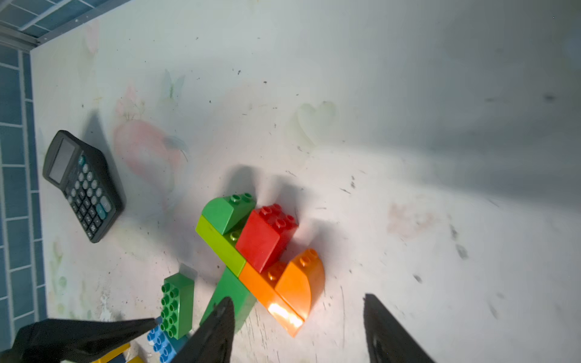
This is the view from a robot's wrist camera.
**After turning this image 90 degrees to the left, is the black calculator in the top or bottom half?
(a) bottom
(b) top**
a

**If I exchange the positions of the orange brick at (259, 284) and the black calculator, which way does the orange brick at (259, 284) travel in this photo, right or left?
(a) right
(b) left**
b

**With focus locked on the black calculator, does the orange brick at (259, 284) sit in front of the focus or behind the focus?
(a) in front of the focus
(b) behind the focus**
a

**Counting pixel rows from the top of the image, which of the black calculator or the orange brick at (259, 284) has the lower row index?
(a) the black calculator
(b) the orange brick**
a

